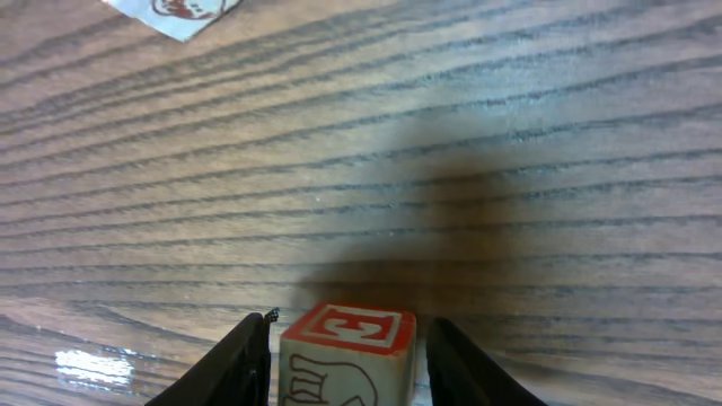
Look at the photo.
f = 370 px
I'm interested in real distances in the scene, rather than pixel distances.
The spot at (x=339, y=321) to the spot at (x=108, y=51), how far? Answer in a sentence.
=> My estimate is 5 inches.
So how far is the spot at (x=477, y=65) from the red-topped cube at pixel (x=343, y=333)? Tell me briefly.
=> About 3 inches, straight-line.
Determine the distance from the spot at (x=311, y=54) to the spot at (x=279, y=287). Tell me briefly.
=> Around 3 inches, point to point.
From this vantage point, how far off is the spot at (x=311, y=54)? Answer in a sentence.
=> I'd estimate 4 inches.
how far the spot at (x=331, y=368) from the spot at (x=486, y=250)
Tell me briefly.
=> About 2 inches apart.
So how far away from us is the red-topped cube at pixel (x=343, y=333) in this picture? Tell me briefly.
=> Estimated at 3 inches.
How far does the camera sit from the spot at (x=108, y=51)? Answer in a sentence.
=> The depth is 5 inches.
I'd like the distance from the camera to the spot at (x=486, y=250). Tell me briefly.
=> Close to 4 inches.
